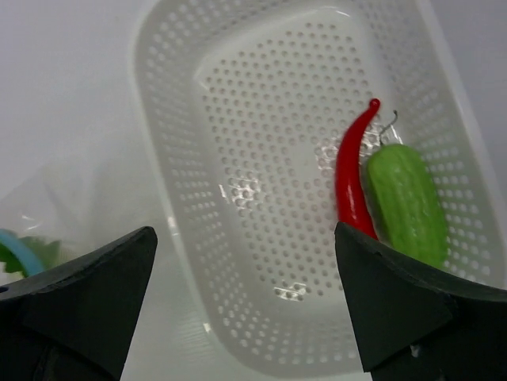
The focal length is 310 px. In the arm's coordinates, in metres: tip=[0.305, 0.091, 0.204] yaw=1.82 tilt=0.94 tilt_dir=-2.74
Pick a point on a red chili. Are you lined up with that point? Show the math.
Red chili: pixel (348, 178)
Going straight down, the gripper lands at: (287, 220)
Error right in the image ≈ 0.059 m
Error up in the image ≈ 0.038 m
Image right, in the arm's axes = (cos(yaw), sin(yaw)) = (cos(1.82), sin(1.82)) = (-0.247, 0.969)
Image up, in the arm's axes = (-sin(yaw), cos(yaw)) = (-0.969, -0.247)
Move = error right · image right + error up · image up = 0.059 · (-0.247, 0.969) + 0.038 · (-0.969, -0.247) = (-0.051, 0.048) m
New position = tip + move = (0.305, 0.091) + (-0.051, 0.048) = (0.254, 0.139) m
Length of the move = √((-0.051)² + 0.048²) = 0.070 m
Lined up (within 0.02 m)? 0.070 ≥ 0.02, so no
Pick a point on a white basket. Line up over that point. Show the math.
White basket: pixel (238, 118)
Going straight down, the gripper lands at: (287, 220)
Error right in the image ≈ -0.050 m
Error up in the image ≈ 0.107 m
Image right, in the arm's axes = (cos(yaw), sin(yaw)) = (cos(1.82), sin(1.82)) = (-0.247, 0.969)
Image up, in the arm's axes = (-sin(yaw), cos(yaw)) = (-0.969, -0.247)
Move = error right · image right + error up · image up = -0.050 · (-0.247, 0.969) + 0.107 · (-0.969, -0.247) = (-0.091, -0.075) m
New position = tip + move = (0.305, 0.091) + (-0.091, -0.075) = (0.214, 0.016) m
Length of the move = √((-0.091)² + (-0.075)²) = 0.118 m
Lined up before the move (within 0.02 m)? 0.118 ≥ 0.02, so no
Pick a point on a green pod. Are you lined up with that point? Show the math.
Green pod: pixel (405, 205)
Going straight down, the gripper lands at: (287, 220)
Error right in the image ≈ 0.102 m
Error up in the image ≈ 0.012 m
Image right, in the arm's axes = (cos(yaw), sin(yaw)) = (cos(1.82), sin(1.82)) = (-0.247, 0.969)
Image up, in the arm's axes = (-sin(yaw), cos(yaw)) = (-0.969, -0.247)
Move = error right · image right + error up · image up = 0.102 · (-0.247, 0.969) + 0.012 · (-0.969, -0.247) = (-0.037, 0.096) m
New position = tip + move = (0.305, 0.091) + (-0.037, 0.096) = (0.268, 0.187) m
Length of the move = √((-0.037)² + 0.096²) = 0.103 m
Lined up (within 0.02 m)? 0.103 ≥ 0.02, so no
